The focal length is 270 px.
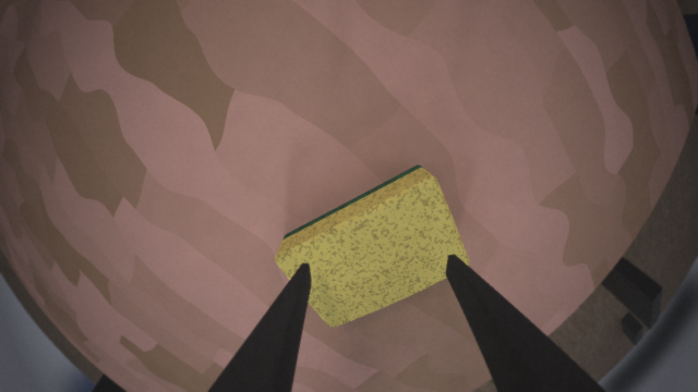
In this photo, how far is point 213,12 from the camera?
11.5 centimetres

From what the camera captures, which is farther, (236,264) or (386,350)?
(386,350)

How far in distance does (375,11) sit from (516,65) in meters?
0.090

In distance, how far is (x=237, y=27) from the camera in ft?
0.392

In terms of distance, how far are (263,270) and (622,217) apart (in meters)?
0.324

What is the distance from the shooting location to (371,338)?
18.9cm

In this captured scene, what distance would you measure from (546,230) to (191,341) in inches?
12.60

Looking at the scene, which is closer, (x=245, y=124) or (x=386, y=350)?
(x=245, y=124)

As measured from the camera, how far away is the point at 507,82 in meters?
0.130

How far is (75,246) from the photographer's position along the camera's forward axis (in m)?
0.166

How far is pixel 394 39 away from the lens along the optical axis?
12.4 cm

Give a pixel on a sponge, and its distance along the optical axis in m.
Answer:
[375, 247], 0.131 m

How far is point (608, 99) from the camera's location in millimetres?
129

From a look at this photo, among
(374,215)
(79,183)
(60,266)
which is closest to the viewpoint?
(374,215)

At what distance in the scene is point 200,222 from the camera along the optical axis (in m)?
0.156

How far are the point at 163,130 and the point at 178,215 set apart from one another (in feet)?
0.188

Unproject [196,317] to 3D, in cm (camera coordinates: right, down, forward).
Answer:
(-12.9, 10.3, 18.5)

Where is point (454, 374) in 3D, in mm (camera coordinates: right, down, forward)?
(106, 179, 213)
